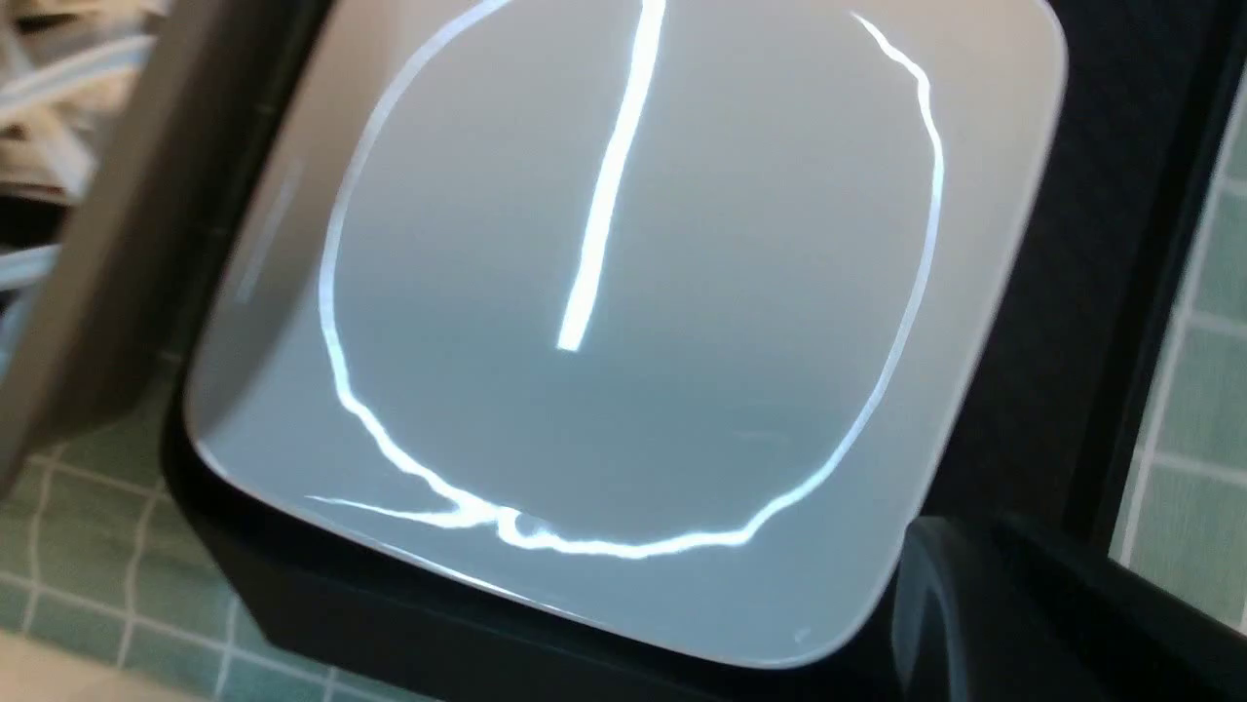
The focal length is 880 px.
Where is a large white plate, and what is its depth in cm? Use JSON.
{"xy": [632, 409], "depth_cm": 29.3}
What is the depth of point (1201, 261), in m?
0.285
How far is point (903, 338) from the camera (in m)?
0.286
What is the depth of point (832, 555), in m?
0.280
